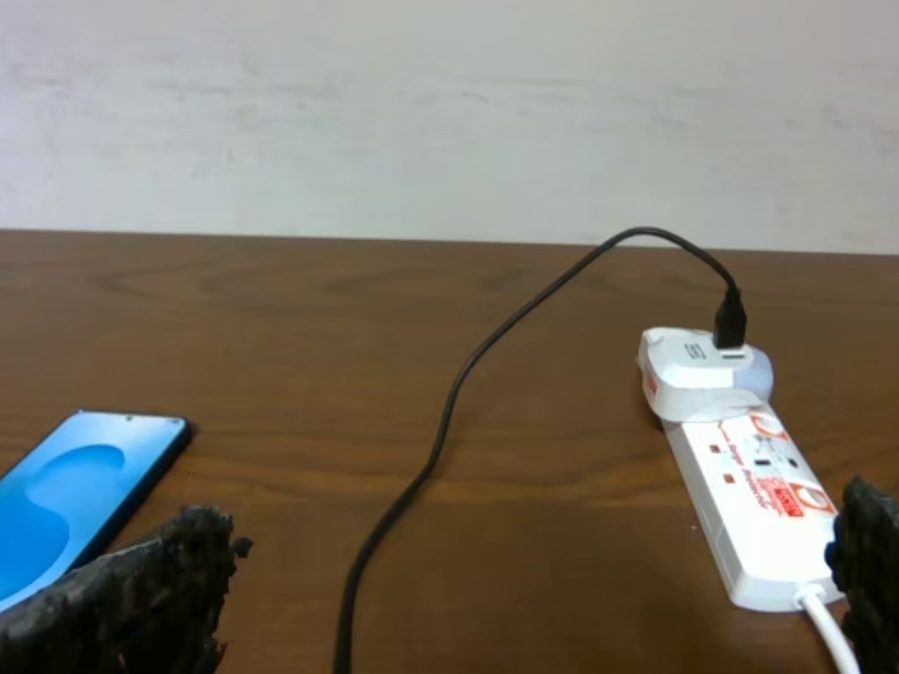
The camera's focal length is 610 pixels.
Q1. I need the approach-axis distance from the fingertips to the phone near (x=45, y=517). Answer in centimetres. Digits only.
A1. 15.3

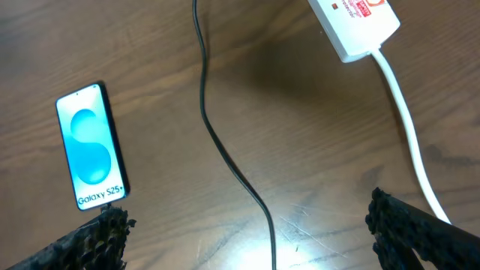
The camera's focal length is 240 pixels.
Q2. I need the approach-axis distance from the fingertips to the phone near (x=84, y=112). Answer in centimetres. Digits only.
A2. 23.0

